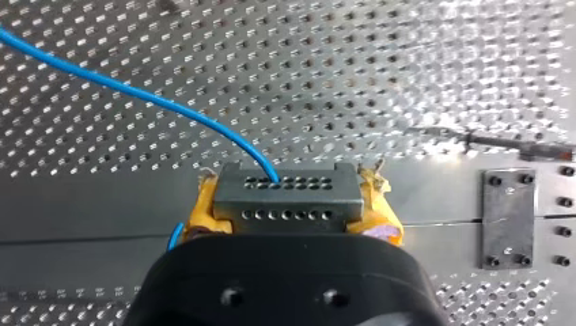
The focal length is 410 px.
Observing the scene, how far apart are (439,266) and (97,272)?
1.137ft

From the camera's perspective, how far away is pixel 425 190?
0.400 meters

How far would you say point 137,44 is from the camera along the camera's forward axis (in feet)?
1.253

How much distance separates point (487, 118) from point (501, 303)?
190mm

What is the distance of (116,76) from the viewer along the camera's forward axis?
0.387 meters

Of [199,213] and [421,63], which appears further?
[421,63]

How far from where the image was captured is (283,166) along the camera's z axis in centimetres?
39.8

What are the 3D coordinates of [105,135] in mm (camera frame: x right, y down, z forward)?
(-177, -32, 399)

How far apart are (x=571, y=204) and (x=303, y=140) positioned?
0.269 metres

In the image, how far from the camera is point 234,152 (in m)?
0.396

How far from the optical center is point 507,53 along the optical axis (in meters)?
0.381

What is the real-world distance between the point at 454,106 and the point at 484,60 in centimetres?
4.9

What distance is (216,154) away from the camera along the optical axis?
1.300ft

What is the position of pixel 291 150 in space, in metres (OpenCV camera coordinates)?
(0.005, -0.018, 0.398)

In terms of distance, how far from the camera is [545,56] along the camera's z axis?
1.248 ft

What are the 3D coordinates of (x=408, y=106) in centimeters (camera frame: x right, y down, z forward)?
(11.6, -5.9, 38.8)

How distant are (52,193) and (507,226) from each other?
0.449 meters

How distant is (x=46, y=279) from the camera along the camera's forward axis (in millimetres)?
417

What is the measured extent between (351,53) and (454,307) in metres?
0.275

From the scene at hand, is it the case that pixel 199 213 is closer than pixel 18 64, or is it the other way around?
pixel 199 213
